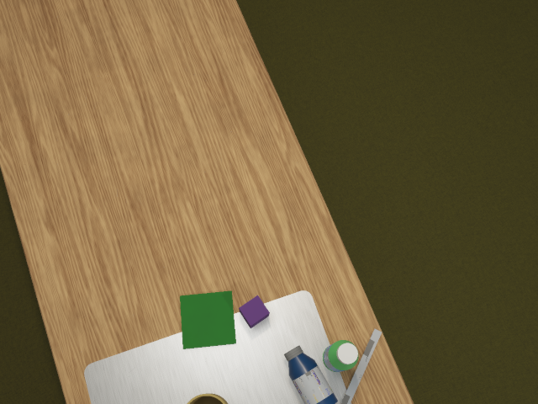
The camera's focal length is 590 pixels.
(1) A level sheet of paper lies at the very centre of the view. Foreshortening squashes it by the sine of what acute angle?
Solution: 72°
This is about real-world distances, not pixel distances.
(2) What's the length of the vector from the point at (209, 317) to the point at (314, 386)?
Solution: 21.0 cm
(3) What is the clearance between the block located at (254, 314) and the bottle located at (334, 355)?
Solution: 11.0 cm
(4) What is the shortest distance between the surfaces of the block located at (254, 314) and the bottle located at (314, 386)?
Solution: 6.7 cm
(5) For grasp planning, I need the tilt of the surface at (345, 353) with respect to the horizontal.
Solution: 0°
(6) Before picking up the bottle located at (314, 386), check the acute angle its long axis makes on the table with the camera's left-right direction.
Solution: 60°
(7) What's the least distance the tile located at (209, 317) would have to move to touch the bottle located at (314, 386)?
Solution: 8.2 cm
